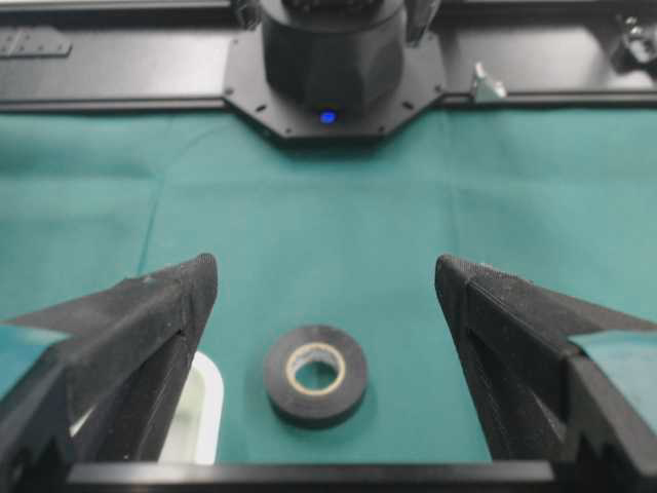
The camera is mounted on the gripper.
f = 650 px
Operator: camera to the spot at pixel (230,30) distance pls
Use m. A rough figure will do.
Robot: 0.70
Operator: What depth would a depth sensor at the camera report for the spot at pixel (583,353)? Use m. A rough figure will do.
Robot: 0.09
Operator: Give the depth of the spot at pixel (225,345) relative to the camera. Use m. A rough figure will do.
Robot: 0.45
Operator: camera to the spot at pixel (423,258) distance pls
Use m. A rough figure will do.
Robot: 0.50
Operator: Roughly how far is the spot at pixel (225,345) from the spot at pixel (509,329) in the actual scene? Use m. A rough figure will do.
Robot: 0.35
Operator: The spot at pixel (331,54) vs the spot at pixel (505,353), which is nearer the lens?
Robot: spot at pixel (505,353)
Operator: Along the viewing direction, how far away is the spot at pixel (509,329)? Use m. A rough figure will do.
Robot: 0.12
